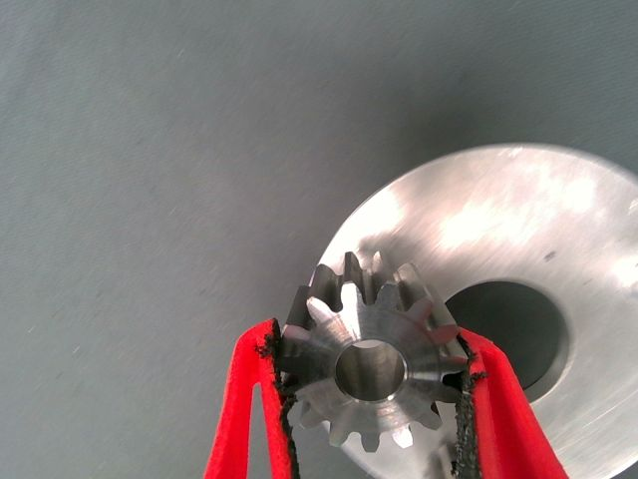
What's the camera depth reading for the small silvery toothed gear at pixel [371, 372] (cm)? 8.5
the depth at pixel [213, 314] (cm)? 14.6
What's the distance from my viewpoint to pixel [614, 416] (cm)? 13.8
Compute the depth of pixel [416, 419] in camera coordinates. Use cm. 8.4
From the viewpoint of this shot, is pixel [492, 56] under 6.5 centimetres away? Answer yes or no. No
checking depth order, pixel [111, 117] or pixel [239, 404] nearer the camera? pixel [239, 404]
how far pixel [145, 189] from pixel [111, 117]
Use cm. 2.6
